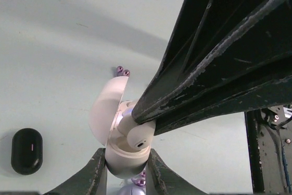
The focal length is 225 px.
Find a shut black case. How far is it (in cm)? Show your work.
Pixel: (27, 150)
Opposite edges: (26, 128), (26, 174)
Apparent size = 174 - 128 = 46 px
True size ~ 6.5 cm
Distance = focal length * true size / apparent size = 225 * 6.5 / 46 = 31.8 cm
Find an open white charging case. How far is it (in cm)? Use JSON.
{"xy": [125, 165], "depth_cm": 11.7}
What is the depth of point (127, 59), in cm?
46.4
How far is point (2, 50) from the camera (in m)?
0.388
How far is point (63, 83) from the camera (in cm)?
39.3
